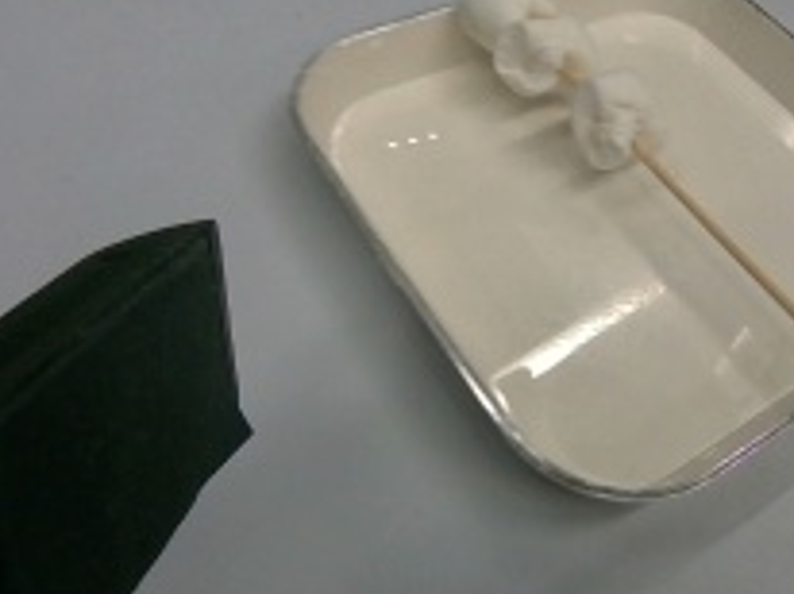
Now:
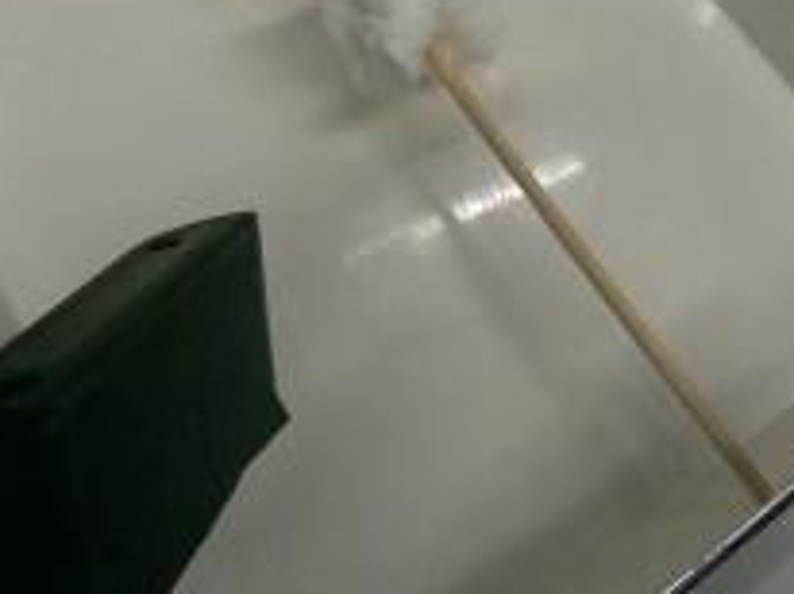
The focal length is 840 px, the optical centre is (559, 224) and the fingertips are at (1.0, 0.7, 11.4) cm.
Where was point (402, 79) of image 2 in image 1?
[621, 157]
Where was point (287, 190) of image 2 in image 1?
[551, 227]
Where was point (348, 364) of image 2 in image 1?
[598, 320]
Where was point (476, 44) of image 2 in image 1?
[655, 138]
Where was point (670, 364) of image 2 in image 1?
[789, 302]
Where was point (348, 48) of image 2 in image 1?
[587, 142]
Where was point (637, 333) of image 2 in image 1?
[767, 285]
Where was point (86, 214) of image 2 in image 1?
[446, 240]
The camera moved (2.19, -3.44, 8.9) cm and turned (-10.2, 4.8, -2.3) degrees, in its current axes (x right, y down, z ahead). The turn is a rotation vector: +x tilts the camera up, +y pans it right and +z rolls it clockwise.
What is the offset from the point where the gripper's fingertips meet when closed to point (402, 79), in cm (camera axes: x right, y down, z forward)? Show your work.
In image 1: (621, 157)
Lens distortion: small
Corrected for the turn = (621, 157) rotated by (10.2, -4.8, 2.3) degrees = (557, 4)
Shift in x = 557 − 402 = 155 px
Pixels from centre = 557 − 559 = -2 px
Depth = (focal length × move right − pixels from centre × move ahead) / shift = (840 × 2.19 − (-2) × 8.9) / 155 = (1839.6 − (-17.8)) / 155 = 1857.4 / 155 = 12.0 cm
Right of the camera = (x − centre x) × depth / focal length = (402 − 559) × 12.0 / 840 = -2.2 cm
Down from the camera = (y − centre y) × depth / focal length = (79 − 224) × 12.0 / 840 = -2.1 cm
From the fingertips = (right, down, depth) − fingertips = (-2.2, -2.1, 12.0) − (1.0, 0.7, 11.4) = (-3.2, -2.8, 0.6) cm
If I closed now, would that point be between the fingertips? no
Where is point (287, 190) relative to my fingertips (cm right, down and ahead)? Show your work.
In image 1: (551, 227)
Lens distortion: small
Corrected for the turn = (551, 227) rotated by (10.2, -4.8, 2.3) degrees = (482, 74)
Shift in x = 482 − 287 = 195 px
Pixels from centre = 482 − 559 = -77 px
Depth = (focal length × move right − pixels from centre × move ahead) / shift = (840 × 2.19 − (-77) × 8.9) / 195 = (1839.6 − (-685.3)) / 195 = 2524.9 / 195 = 12.9 cm
Right of the camera = (x − centre x) × depth / focal length = (287 − 559) × 12.9 / 840 = -4.2 cm
Down from the camera = (y − centre y) × depth / focal length = (190 − 224) × 12.9 / 840 = -0.5 cm
From the fingertips = (right, down, depth) − fingertips = (-4.2, -0.5, 12.9) − (1.0, 0.7, 11.4) = (-5.2, -1.2, 1.5) cm
If I closed now, would that point be between the fingertips? no
